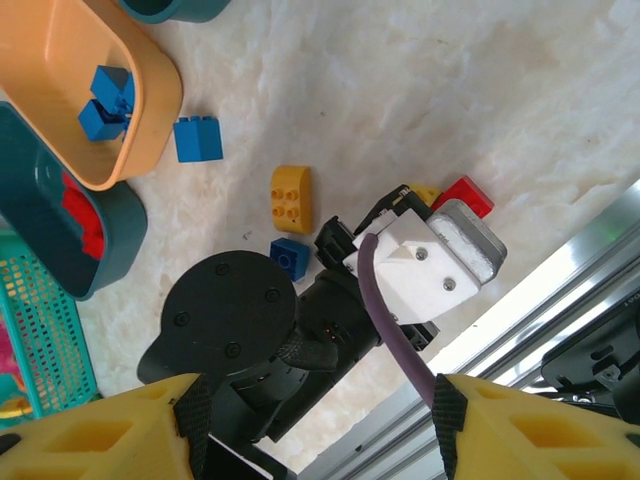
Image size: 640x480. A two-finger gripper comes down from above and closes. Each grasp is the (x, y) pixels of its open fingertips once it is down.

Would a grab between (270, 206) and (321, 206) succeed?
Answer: Yes

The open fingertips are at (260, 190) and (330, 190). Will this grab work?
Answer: Yes

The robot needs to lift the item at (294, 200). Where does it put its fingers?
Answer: [[268, 210], [323, 187]]

